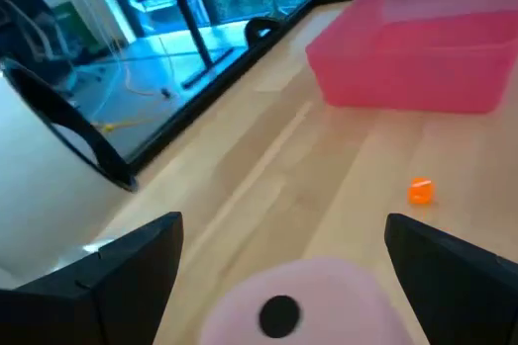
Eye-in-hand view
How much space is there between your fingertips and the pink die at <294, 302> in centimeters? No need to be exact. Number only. 3
